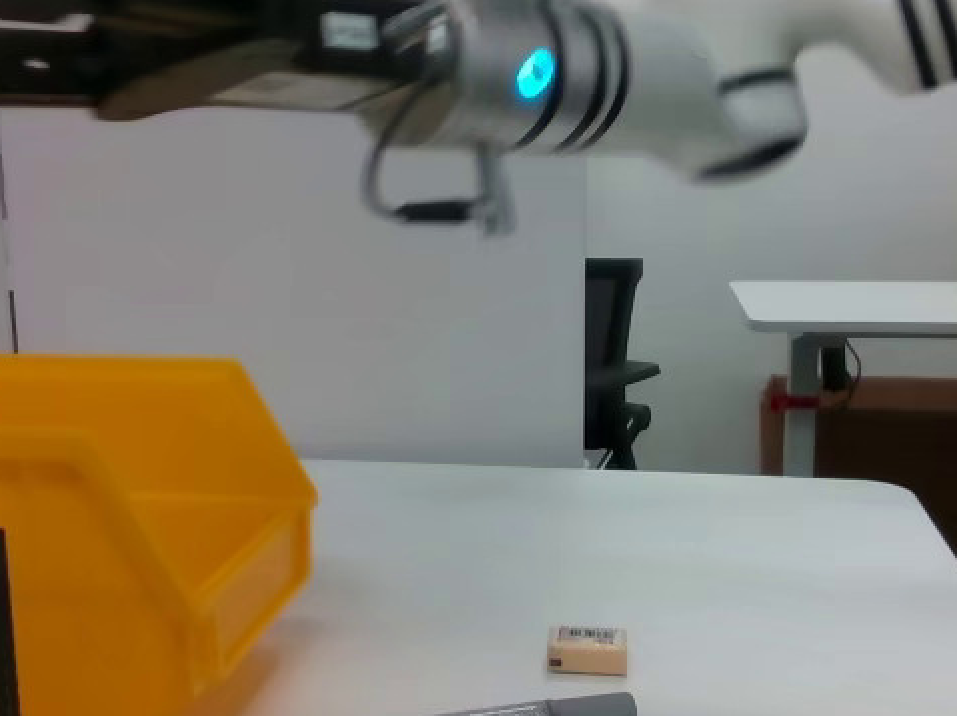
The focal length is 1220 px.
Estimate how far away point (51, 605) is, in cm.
41.5
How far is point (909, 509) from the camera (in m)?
0.694
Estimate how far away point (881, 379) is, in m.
2.600
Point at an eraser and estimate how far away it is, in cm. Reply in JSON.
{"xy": [577, 651], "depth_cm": 48.6}
